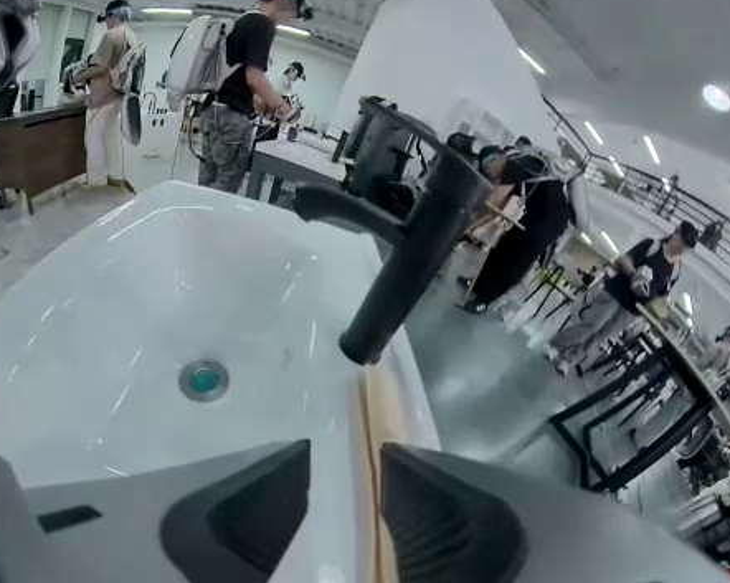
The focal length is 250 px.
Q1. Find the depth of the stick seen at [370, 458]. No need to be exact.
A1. 15 cm

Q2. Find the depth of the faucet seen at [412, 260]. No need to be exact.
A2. 18 cm

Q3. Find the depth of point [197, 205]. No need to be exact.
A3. 34 cm

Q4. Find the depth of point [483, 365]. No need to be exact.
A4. 127 cm

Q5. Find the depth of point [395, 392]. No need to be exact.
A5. 21 cm

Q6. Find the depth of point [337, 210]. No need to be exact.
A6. 17 cm

